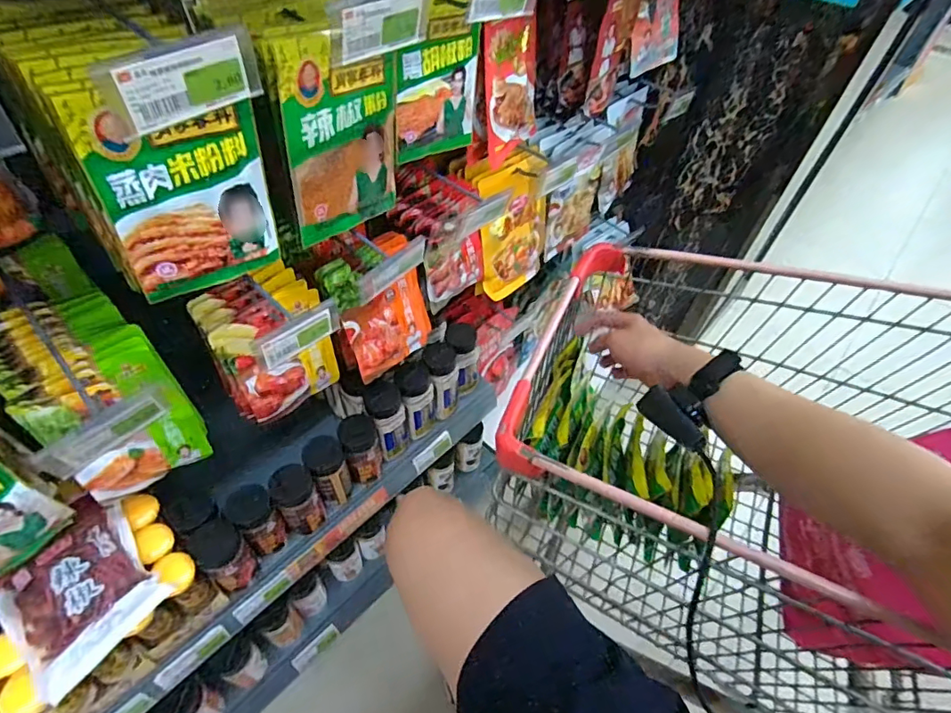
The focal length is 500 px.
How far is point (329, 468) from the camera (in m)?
0.71
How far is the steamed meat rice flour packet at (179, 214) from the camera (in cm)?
43.7
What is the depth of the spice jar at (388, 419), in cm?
78.0
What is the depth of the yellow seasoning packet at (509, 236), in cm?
87.3
